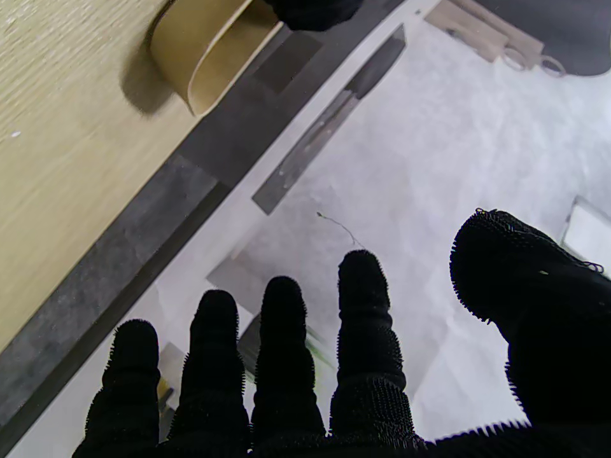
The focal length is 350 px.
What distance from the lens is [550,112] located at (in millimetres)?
598

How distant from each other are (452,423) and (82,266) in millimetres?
484

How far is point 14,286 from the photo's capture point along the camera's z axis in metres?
0.320

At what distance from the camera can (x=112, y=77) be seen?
0.861ft

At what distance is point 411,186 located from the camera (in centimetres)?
51.3

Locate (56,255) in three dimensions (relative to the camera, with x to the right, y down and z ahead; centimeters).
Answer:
(-26.3, 2.8, 35.7)

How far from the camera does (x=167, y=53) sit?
0.911ft

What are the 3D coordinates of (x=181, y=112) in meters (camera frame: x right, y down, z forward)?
(-0.150, -0.140, 0.416)

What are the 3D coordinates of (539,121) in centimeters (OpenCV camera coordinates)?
(38.6, -17.7, 58.6)

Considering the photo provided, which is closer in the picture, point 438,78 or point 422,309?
point 422,309

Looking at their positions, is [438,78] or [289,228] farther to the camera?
[438,78]

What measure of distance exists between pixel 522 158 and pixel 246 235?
0.443 metres

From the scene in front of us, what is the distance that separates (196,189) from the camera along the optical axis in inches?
18.34

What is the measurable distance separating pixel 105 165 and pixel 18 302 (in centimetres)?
17.2

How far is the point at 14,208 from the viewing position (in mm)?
252

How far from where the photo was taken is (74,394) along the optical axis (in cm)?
37.7

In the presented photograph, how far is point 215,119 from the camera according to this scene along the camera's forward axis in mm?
496

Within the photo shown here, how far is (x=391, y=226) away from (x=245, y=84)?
301mm

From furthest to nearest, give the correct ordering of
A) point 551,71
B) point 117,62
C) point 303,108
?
point 551,71, point 303,108, point 117,62

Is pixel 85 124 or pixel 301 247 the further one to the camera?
pixel 301 247

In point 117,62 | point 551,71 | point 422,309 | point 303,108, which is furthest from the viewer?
point 551,71

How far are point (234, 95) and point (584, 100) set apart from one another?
0.601m

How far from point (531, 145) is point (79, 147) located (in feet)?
2.031
